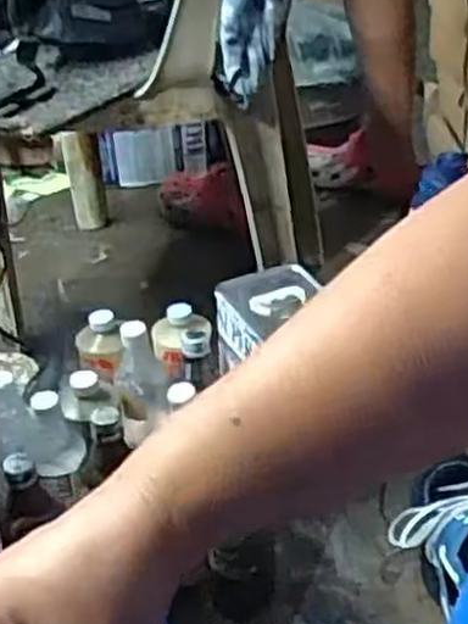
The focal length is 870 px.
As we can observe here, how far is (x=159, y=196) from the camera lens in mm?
1584

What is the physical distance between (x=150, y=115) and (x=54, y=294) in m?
0.460

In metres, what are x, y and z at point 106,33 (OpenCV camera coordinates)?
(-0.150, -0.325, 1.023)

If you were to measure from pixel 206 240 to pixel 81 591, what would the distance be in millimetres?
1219

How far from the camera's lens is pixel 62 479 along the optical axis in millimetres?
918

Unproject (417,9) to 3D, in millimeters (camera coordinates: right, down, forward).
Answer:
(315, -521, 1529)

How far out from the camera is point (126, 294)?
1.397 metres

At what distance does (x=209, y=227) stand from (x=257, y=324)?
2.059 ft

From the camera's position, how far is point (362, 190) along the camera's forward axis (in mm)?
1634

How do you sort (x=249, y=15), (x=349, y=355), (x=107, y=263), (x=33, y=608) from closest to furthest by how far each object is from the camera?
(x=33, y=608) → (x=349, y=355) → (x=249, y=15) → (x=107, y=263)

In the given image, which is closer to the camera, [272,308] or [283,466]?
[283,466]

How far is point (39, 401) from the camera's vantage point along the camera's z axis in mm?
880

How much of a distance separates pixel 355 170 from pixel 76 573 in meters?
1.371

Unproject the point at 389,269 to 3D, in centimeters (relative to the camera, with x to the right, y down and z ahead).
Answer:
(5.8, -1.5, 32.7)

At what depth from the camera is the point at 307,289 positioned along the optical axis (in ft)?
3.194

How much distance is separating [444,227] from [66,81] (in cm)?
75.0

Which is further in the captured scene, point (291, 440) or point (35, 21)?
point (35, 21)

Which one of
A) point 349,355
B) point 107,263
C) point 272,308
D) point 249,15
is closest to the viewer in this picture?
point 349,355

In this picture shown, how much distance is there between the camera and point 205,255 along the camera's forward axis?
145.9cm

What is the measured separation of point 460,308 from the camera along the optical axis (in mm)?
317

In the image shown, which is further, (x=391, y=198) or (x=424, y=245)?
(x=391, y=198)

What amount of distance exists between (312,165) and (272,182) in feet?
1.490

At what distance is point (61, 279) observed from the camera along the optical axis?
1384mm
